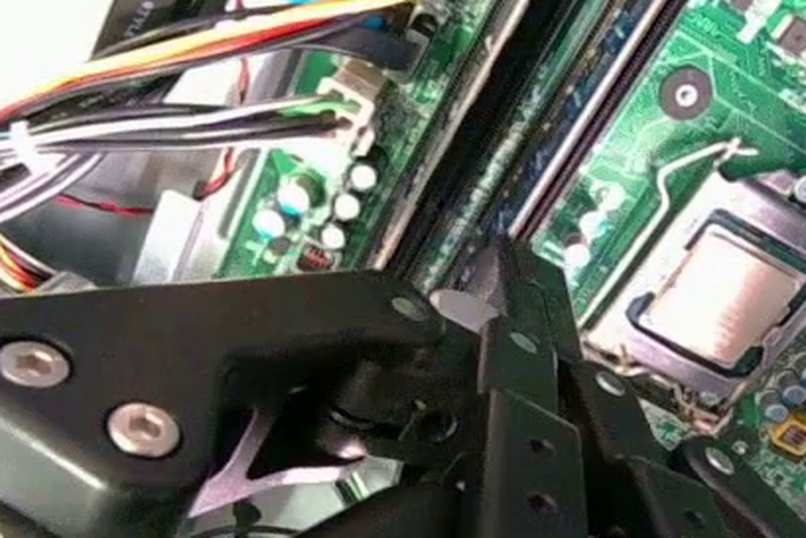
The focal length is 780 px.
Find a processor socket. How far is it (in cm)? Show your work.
Pixel: (747, 265)
Edge pixels: (646, 380), (797, 206)
Apparent span = sqrt((797 - 646)^2 + (380 - 206)^2) = 230 px
Actual span ≈ 6.0 cm
Distance from the camera = focal length * actual span / apparent span = 780 * 6.0 / 230 = 20.3 cm
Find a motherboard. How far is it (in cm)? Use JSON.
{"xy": [787, 133], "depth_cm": 18.3}
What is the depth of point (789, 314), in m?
0.201
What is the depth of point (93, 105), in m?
0.139
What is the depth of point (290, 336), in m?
0.099
